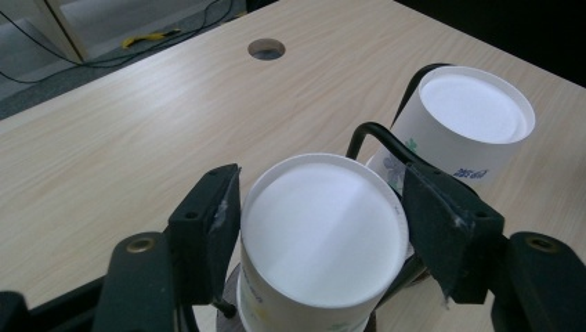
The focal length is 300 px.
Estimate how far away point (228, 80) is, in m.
0.35
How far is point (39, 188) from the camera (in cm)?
25.7
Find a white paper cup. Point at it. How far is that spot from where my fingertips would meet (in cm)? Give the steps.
Where the fingertips would meet: pixel (318, 186), depth ≈ 11.4 cm
White paper cup: pixel (326, 237), depth ≈ 8.4 cm
Ahead = object depth - fingertip depth = 8.4 - 11.4 = -3.0 cm
Right of the fingertips ≈ 0.0 cm
Down from the fingertips ≈ 1.2 cm
Straight-line distance = √(ahead² + right² + down²) = √((-3.0)² + 0.0² + 1.2²) = 3.2 cm
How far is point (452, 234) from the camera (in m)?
0.07
